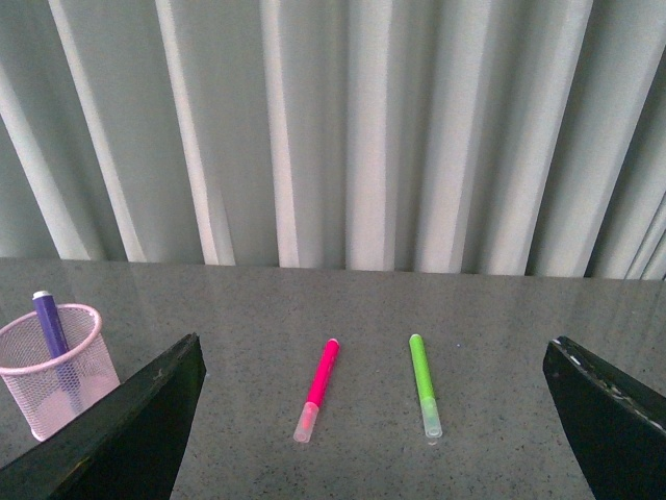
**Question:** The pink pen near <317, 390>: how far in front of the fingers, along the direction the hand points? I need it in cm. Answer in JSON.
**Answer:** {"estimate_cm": 22.1}

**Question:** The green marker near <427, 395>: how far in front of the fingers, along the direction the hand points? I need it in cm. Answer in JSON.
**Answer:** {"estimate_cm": 21.2}

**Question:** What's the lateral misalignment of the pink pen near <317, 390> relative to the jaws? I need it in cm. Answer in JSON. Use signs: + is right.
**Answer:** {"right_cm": -2.5}

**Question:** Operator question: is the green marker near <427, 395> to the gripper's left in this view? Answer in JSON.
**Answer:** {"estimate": false}

